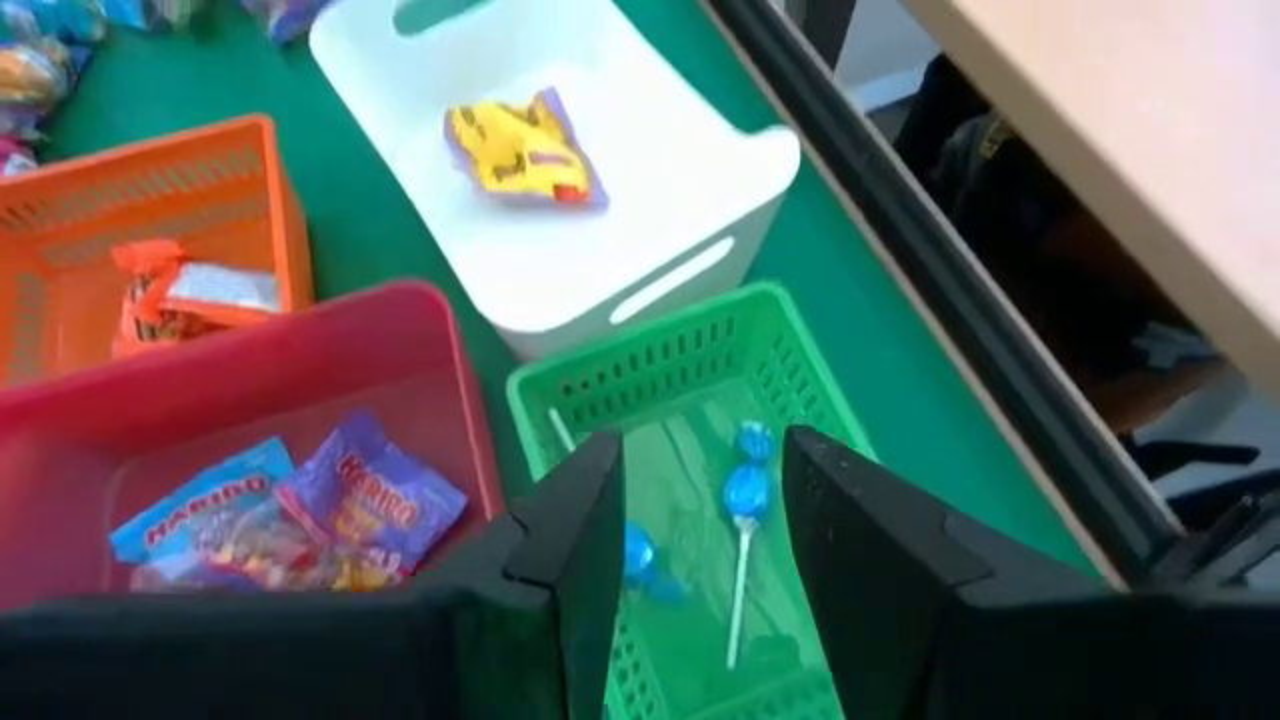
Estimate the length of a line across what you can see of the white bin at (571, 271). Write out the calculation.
True span ≈ 14.4 cm
Opposite edges: (423, 217), (664, 61)
Span in pixels = √((664 − 423)² + (217 − 61)²) = 287 px
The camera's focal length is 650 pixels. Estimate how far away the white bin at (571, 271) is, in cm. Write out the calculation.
Distance = focal length × true span ÷ span in pixels = 650 × 14.4 ÷ 287 = 32.6 cm
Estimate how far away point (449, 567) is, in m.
0.064
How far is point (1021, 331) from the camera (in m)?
0.285
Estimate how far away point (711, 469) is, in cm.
27.7
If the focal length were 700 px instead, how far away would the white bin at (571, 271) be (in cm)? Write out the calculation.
Distance = focal length × true span ÷ span in pixels = 700 × 14.4 ÷ 287 = 35.1 cm
